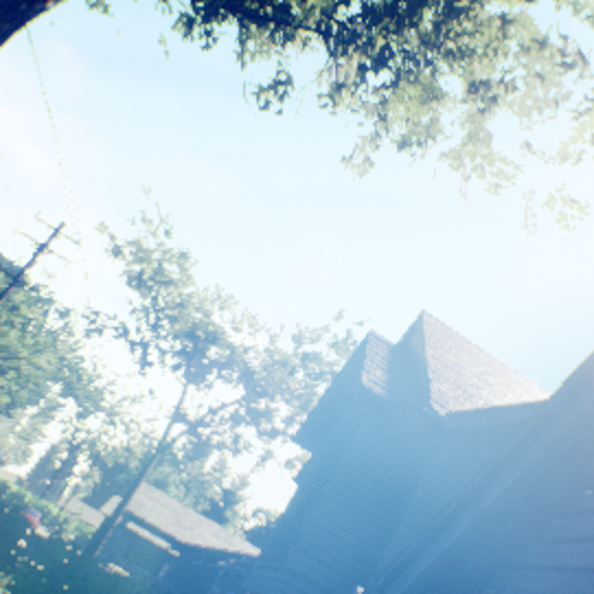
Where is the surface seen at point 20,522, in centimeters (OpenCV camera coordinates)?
(-301, 255, 788)

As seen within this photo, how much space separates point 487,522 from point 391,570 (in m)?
1.03

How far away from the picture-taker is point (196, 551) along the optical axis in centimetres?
4301

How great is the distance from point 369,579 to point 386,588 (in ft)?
20.7

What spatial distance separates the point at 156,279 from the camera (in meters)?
38.0

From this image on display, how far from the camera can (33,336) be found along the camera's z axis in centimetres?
7911

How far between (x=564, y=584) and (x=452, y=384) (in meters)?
10.1

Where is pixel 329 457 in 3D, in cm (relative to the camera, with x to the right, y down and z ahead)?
(77, 351, 1476)

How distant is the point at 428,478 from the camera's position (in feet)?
38.6

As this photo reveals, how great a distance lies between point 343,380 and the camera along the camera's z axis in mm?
15622

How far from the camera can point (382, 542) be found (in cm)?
1160

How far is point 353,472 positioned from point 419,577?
23.9 ft

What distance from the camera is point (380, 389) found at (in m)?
12.4

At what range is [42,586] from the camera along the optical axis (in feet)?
22.9

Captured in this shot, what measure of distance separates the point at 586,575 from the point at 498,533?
924 millimetres

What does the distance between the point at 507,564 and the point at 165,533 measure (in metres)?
41.6

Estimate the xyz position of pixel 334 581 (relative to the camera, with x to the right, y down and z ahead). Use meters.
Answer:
(0.67, 4.85, 11.36)

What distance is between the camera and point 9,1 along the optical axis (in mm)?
9198
